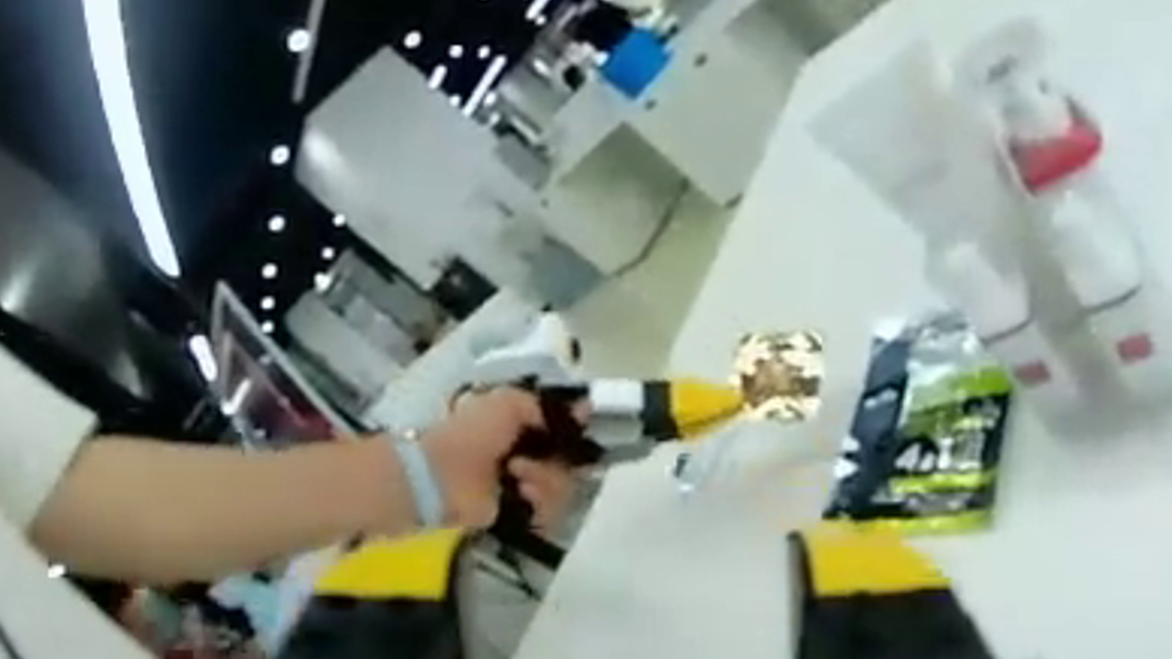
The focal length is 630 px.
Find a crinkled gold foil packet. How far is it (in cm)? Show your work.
Location: (780, 367)
Edge pixels: (735, 376), (823, 376)
Apparent span = 823 - 735 = 88 px
Real span ≈ 5.7 cm
Distance from the camera = focal length · real span / apparent span = 630 · 5.7 / 88 = 40.8 cm
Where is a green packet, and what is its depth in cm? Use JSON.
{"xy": [919, 457], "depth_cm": 30.5}
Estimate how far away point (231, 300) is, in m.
0.557
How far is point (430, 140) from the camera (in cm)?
451.0
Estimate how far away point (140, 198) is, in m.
2.573
